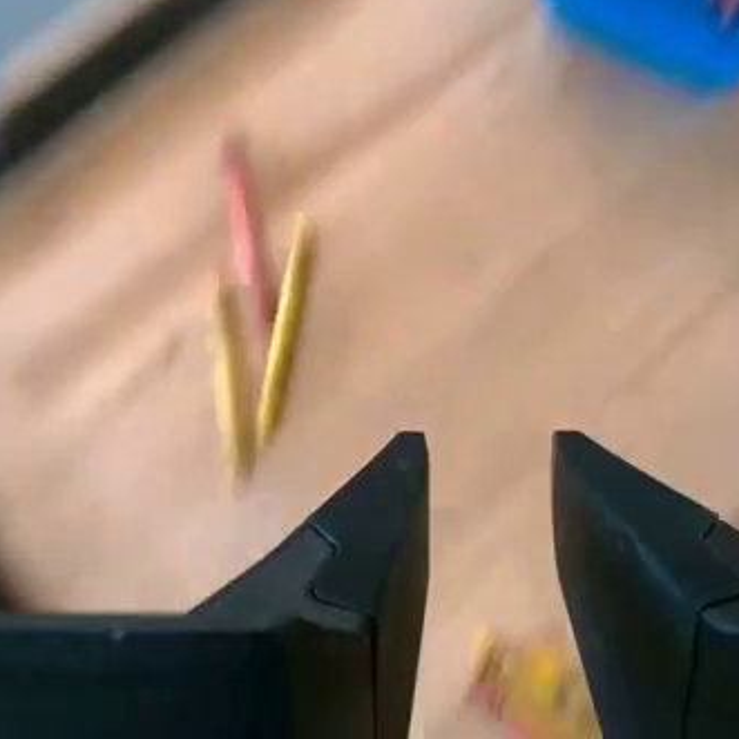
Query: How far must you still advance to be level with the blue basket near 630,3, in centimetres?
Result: Looks like 22.1 centimetres.
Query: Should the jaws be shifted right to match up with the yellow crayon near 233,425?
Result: no
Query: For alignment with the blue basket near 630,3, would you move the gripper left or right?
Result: Should be right.
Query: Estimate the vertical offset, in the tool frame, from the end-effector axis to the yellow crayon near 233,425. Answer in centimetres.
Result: Move 8.5 centimetres down.
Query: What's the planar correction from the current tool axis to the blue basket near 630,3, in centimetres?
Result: Go 7.0 centimetres right and 8.5 centimetres up.
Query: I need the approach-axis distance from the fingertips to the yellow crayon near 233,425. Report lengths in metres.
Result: That'd be 0.186 metres.
